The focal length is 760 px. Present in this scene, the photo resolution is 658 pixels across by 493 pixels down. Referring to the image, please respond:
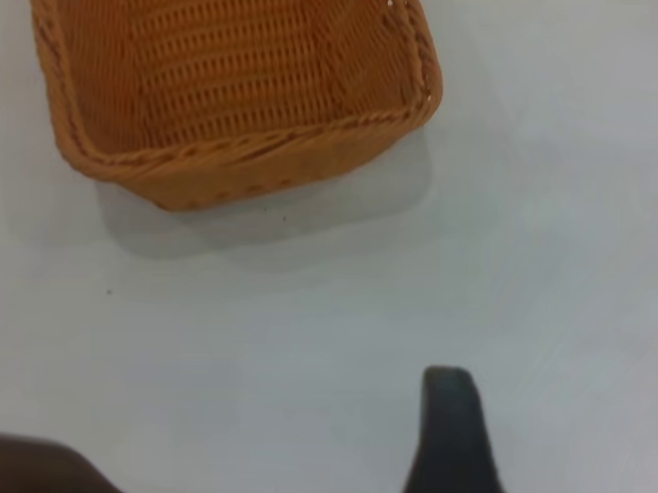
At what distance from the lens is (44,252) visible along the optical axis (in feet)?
1.468

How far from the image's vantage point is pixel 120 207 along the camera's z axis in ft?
1.514

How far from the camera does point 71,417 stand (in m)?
0.410

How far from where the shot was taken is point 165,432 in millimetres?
409

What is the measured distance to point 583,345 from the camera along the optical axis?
439mm

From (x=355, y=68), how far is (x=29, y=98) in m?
0.208

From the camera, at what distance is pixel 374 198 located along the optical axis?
1.549 ft

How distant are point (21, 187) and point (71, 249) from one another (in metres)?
0.054

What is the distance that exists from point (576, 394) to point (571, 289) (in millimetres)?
63

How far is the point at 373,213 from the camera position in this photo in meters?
0.468

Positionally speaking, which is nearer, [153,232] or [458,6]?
[153,232]

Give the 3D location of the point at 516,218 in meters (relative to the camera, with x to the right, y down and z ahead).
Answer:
(0.115, -0.017, 0.471)

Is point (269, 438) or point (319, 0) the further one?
point (319, 0)

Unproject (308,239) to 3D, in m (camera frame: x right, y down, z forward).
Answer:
(-0.012, -0.004, 0.459)

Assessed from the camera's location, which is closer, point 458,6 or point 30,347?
point 30,347

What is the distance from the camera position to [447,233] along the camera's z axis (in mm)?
465

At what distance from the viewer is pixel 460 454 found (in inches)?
3.84

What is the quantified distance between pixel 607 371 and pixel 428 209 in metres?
0.138

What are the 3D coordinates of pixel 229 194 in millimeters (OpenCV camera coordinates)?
(-57, -30, 435)

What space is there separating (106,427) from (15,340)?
73 millimetres

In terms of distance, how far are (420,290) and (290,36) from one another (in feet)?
0.618
